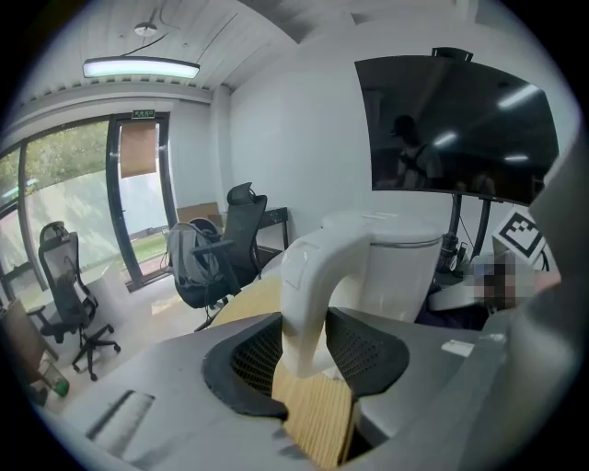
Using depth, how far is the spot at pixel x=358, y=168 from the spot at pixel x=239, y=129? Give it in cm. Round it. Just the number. 164
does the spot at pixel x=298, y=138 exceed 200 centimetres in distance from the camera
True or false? False
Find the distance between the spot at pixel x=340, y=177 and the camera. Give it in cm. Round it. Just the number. 105
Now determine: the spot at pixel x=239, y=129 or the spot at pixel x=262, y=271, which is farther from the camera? spot at pixel x=239, y=129
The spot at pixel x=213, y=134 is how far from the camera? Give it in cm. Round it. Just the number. 157
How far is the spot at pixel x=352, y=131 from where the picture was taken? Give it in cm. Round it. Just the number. 88
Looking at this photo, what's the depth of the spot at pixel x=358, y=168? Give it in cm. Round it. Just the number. 95
